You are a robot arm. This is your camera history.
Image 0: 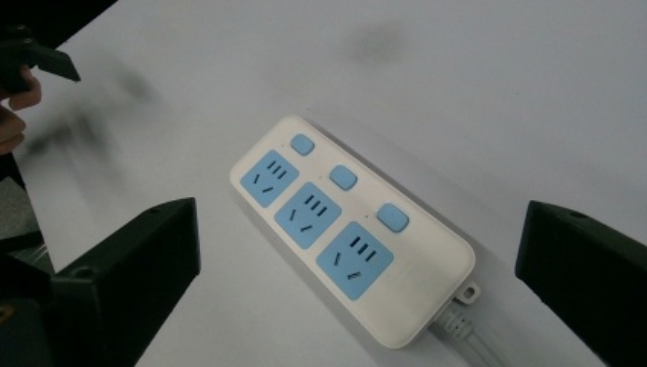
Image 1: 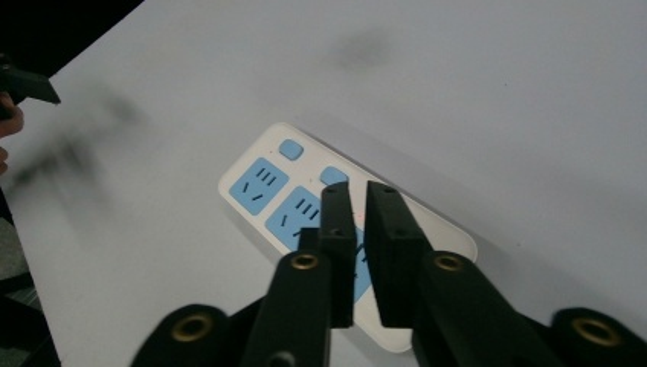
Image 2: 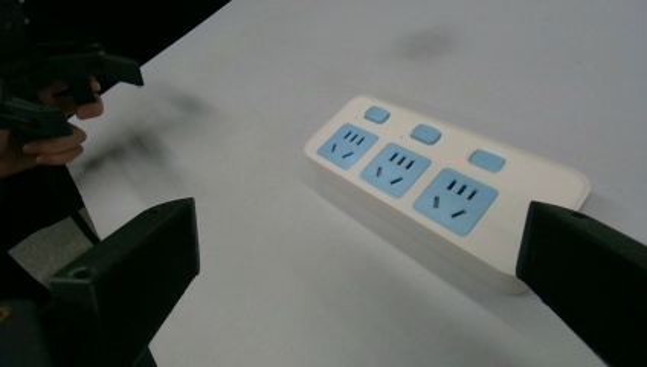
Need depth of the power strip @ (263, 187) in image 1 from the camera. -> ~0.221m.
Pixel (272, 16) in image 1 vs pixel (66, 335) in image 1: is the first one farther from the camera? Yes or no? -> Yes.
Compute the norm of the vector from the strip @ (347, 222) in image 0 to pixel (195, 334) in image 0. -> ~0.134m.
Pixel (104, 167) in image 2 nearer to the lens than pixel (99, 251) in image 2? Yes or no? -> No.
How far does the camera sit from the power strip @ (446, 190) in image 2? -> ~0.187m.
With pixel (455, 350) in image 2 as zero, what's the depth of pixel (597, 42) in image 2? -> ~0.083m.
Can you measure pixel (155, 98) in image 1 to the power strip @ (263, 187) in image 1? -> ~0.233m.
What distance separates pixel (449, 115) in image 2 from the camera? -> ~0.257m.
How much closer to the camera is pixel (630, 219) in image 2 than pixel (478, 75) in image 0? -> 0.077m.
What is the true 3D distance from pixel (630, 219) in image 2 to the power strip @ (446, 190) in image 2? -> ~0.095m.
